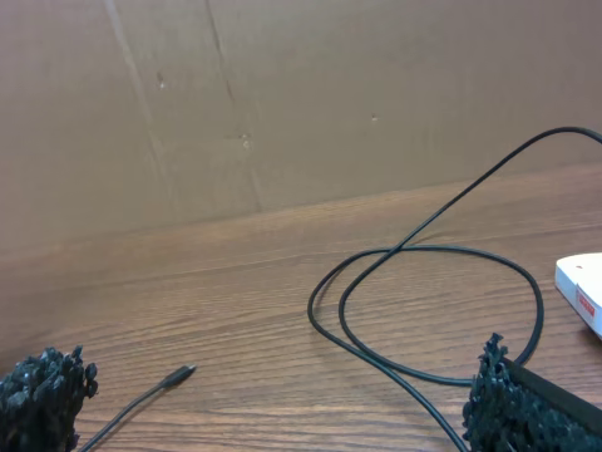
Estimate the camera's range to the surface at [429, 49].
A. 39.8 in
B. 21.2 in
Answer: B.
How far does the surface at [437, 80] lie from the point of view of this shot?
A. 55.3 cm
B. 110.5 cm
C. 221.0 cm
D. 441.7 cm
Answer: A.
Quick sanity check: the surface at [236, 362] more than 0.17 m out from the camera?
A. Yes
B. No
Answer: A.
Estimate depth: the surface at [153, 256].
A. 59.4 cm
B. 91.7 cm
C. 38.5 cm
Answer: A.
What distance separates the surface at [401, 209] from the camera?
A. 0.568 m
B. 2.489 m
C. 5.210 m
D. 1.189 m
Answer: A.
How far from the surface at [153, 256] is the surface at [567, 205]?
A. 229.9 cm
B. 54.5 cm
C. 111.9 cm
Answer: B.
